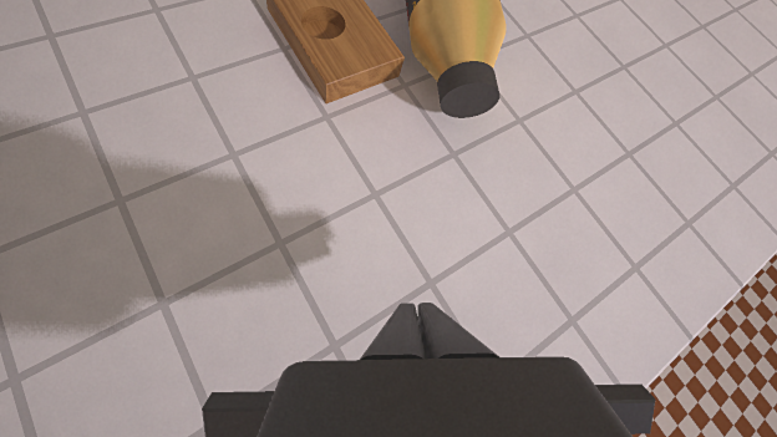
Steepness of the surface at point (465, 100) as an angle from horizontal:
90 deg
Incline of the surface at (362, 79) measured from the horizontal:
89 deg
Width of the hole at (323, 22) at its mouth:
2.4 centimetres
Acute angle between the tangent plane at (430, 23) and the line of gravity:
29 deg
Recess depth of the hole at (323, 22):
1.1 centimetres
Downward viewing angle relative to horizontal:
69 deg
